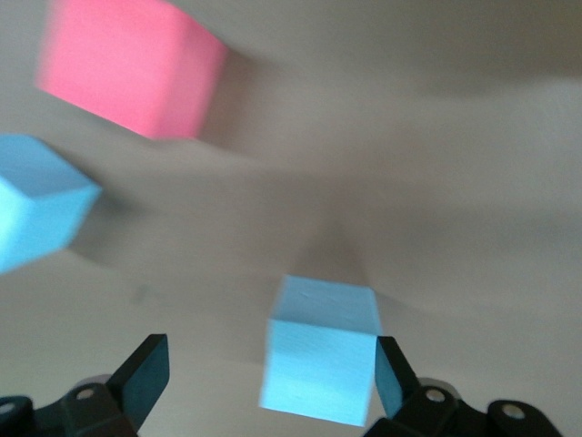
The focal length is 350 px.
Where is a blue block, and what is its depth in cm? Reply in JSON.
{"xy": [323, 350], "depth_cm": 18.7}
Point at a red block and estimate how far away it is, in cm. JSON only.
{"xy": [132, 67], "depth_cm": 16.5}
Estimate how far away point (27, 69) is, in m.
0.234
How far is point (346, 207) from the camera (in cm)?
22.9
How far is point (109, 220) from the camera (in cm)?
25.3
